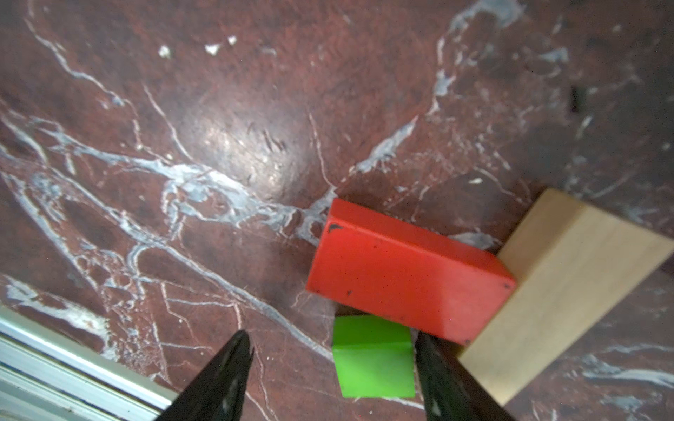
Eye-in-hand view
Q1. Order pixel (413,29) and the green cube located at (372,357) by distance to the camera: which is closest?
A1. pixel (413,29)

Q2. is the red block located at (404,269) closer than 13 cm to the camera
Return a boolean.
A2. true

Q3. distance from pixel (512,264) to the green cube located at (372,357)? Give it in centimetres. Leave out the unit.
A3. 5.9

